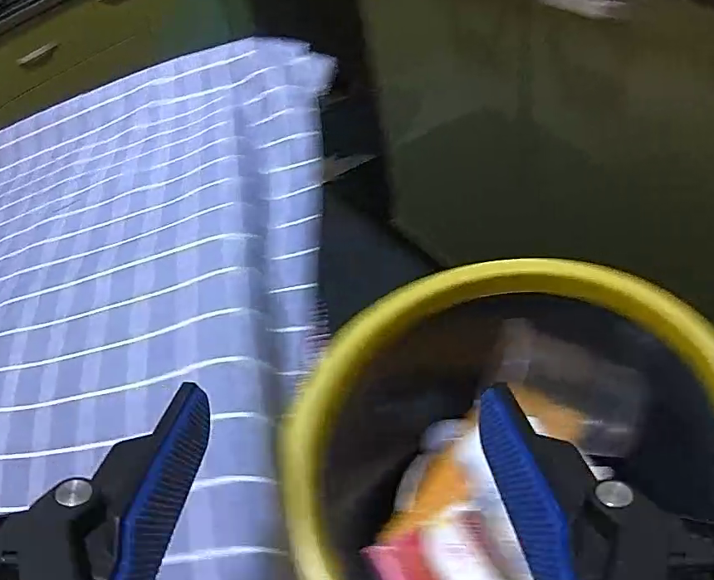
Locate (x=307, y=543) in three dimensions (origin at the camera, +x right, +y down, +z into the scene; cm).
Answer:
(-2.0, 10.5, 19.3)

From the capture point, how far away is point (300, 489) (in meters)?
0.211

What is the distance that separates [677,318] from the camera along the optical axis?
237mm

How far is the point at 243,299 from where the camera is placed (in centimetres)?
23.8

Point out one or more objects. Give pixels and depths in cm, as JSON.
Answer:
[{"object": "cloth", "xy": [141, 221], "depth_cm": 29.8}, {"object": "bin", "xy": [515, 275], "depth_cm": 27.9}]

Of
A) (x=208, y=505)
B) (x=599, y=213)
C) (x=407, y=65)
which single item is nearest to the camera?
(x=208, y=505)

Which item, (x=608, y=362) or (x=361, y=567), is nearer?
(x=361, y=567)

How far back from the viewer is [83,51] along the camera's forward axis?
4.306 feet

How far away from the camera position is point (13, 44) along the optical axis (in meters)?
1.173

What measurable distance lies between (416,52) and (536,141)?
0.900 feet

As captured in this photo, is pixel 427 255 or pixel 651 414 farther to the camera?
pixel 427 255

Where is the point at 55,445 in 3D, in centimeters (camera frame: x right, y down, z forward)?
(-13.4, 7.1, 19.3)

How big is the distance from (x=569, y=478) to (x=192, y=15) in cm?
173.6

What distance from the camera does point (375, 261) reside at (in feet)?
4.098

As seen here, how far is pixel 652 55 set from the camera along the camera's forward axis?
0.426 m

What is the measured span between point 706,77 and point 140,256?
0.514 m

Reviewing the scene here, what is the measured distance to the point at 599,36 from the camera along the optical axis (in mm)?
470

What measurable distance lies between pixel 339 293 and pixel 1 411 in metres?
1.003
